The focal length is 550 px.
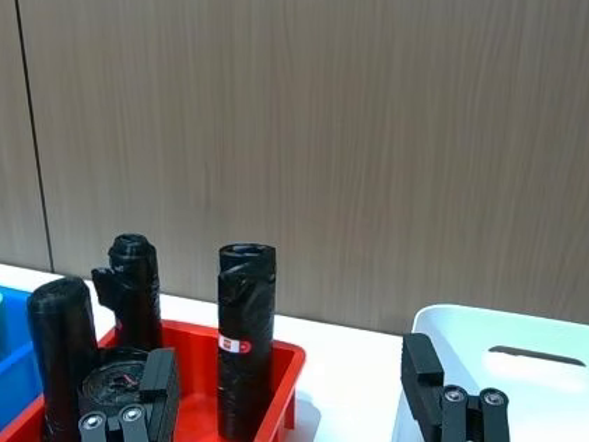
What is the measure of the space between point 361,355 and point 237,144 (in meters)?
0.263

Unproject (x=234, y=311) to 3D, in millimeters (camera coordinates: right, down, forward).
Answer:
(-46, 69, 429)

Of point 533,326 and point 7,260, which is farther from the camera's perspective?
point 7,260

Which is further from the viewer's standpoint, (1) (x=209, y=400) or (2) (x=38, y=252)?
(2) (x=38, y=252)

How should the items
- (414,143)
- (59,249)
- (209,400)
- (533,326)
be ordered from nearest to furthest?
(533,326)
(209,400)
(414,143)
(59,249)

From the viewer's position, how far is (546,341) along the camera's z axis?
0.441 meters

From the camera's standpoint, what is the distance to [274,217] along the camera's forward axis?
24.50 inches

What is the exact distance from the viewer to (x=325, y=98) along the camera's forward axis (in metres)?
0.558

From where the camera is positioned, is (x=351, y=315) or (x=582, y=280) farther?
(x=351, y=315)

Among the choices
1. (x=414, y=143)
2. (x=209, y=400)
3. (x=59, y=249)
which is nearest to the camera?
(x=209, y=400)

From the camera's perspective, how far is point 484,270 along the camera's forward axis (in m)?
0.575

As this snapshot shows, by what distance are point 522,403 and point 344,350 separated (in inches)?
7.64

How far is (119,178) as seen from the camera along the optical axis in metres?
0.663

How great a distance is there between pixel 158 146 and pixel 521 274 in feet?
1.366

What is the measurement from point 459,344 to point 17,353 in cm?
36.7

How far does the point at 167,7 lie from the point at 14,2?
0.648 feet

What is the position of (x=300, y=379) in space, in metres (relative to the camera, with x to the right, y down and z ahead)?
(0.005, 0.157, 0.557)

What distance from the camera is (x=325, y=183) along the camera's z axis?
0.591 m

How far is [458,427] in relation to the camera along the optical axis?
0.430 feet

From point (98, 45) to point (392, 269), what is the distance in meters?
0.414

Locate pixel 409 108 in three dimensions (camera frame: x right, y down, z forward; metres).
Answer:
(0.112, -0.111, 0.538)

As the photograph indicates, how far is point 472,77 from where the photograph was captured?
1.677ft

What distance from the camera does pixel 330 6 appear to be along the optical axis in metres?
0.524
